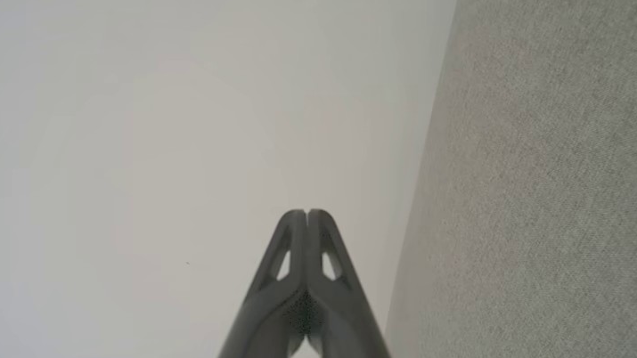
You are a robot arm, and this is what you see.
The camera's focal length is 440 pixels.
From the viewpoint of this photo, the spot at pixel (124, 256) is 0.670 m away.
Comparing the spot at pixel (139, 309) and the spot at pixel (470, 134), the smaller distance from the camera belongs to the spot at pixel (470, 134).
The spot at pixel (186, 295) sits 0.713 m from the camera.
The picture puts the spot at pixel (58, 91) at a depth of 0.542 m.
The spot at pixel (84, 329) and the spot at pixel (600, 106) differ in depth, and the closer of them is the spot at pixel (600, 106).
